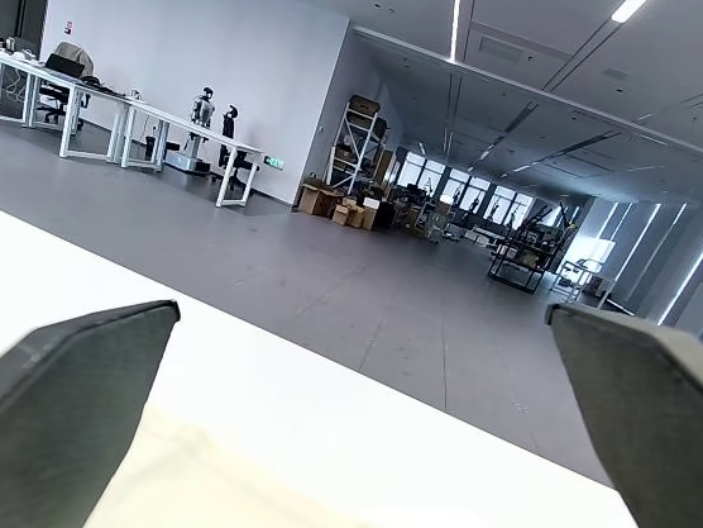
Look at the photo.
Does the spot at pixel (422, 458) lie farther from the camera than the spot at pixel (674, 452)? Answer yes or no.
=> yes
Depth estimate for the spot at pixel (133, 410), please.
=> 8.1 cm
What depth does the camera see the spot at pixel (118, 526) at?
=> 21.6 cm
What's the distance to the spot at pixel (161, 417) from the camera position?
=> 30.2 cm
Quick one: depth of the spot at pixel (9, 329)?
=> 34.9 cm
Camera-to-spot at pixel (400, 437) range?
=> 35.4 cm
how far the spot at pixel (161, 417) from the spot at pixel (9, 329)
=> 17.4 cm
